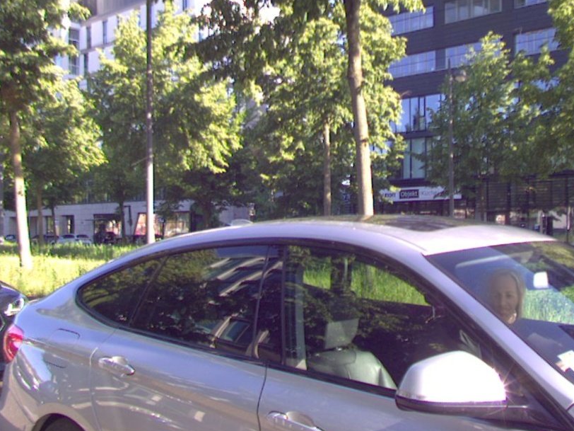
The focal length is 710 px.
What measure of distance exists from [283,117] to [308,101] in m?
1.98

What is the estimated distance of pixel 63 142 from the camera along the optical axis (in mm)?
37493

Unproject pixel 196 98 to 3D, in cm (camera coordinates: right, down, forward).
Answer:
(-396, -500, 3107)

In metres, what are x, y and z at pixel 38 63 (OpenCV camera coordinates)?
(-5.40, -3.22, 15.49)

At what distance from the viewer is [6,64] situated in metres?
16.3

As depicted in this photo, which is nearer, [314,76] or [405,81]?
[314,76]

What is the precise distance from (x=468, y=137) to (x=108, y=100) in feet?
54.2

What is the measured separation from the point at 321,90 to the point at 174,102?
8005 mm

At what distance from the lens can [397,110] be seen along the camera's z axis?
2707cm

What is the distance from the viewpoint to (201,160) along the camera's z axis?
3345cm

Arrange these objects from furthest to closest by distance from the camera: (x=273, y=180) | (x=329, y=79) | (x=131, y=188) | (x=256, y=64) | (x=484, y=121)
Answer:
(x=131, y=188)
(x=273, y=180)
(x=484, y=121)
(x=329, y=79)
(x=256, y=64)

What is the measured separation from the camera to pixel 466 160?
31.8m

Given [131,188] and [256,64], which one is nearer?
[256,64]

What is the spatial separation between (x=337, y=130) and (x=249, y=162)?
60.2 ft

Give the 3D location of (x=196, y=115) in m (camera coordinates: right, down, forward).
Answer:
(-3.87, -4.13, 30.20)

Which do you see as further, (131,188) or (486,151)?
(131,188)

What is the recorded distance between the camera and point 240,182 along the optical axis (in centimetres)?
4656

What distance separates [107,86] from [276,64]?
21.6 metres

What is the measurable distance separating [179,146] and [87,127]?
1050cm

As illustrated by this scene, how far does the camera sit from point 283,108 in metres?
25.3

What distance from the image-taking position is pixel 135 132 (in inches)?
1278

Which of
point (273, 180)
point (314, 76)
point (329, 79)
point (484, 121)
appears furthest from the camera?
point (273, 180)

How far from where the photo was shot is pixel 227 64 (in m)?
11.8
